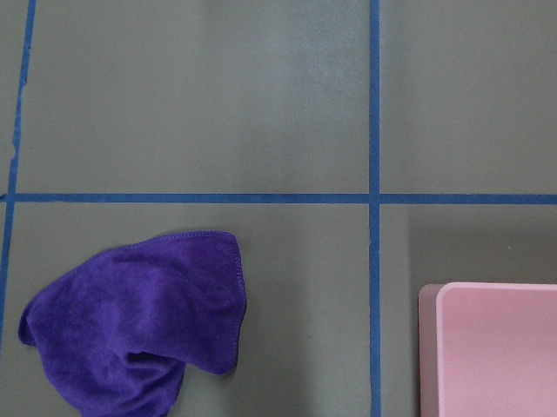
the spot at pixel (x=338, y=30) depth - 432 millimetres
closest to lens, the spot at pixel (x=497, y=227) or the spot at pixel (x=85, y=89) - the spot at pixel (x=497, y=227)
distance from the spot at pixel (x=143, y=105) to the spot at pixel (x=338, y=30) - 229 millimetres
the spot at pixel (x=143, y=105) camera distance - 449 millimetres
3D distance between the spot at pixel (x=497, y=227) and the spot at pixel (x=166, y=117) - 360 millimetres
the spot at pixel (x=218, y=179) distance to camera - 430 millimetres
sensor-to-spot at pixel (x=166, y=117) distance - 444 millimetres
